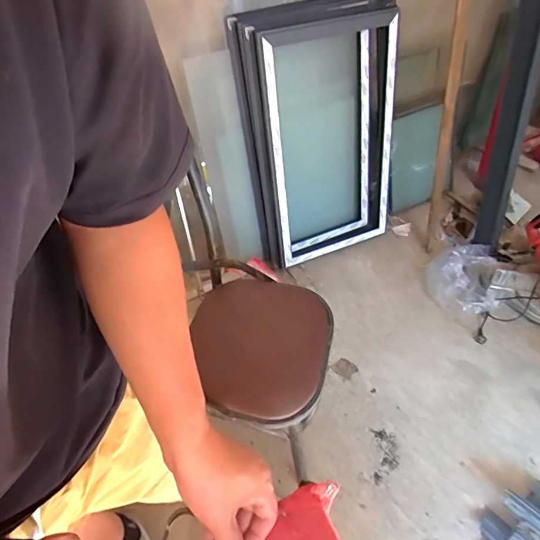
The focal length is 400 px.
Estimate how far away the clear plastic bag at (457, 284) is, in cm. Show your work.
Edges: (426, 266), (498, 266)
True size ≈ 29.1 cm
Size in the image = 498 − 426 = 72 px
Distance = focal length × true size / size in the image = 400 × 29.1 / 72 = 161.7 cm
